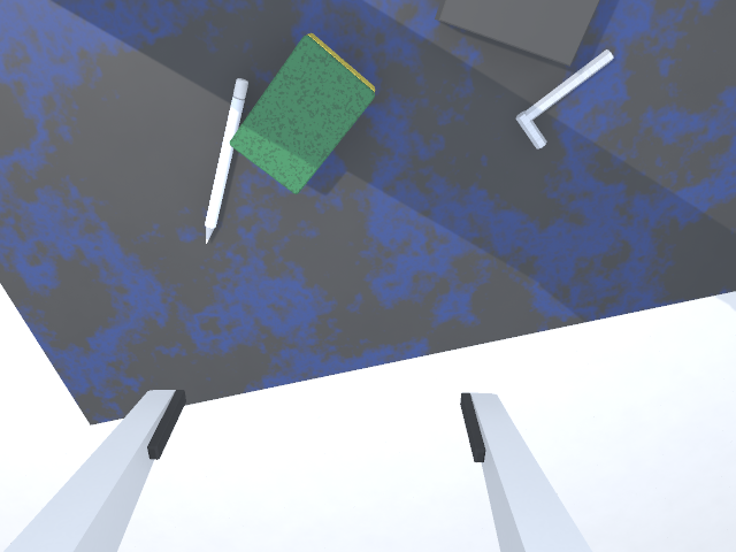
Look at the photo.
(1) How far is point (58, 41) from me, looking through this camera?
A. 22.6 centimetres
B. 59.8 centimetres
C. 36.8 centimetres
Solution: C.
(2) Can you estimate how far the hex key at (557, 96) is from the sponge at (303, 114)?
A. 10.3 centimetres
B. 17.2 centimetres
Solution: B.
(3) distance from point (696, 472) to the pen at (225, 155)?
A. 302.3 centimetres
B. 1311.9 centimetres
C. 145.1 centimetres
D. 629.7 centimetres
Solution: C.
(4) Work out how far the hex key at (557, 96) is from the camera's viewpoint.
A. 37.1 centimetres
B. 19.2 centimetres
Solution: A.
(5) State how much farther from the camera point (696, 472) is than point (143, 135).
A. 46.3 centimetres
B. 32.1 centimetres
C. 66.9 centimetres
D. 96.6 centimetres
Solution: D.
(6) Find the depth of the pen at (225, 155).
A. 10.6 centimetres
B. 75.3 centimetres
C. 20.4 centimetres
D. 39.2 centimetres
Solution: D.
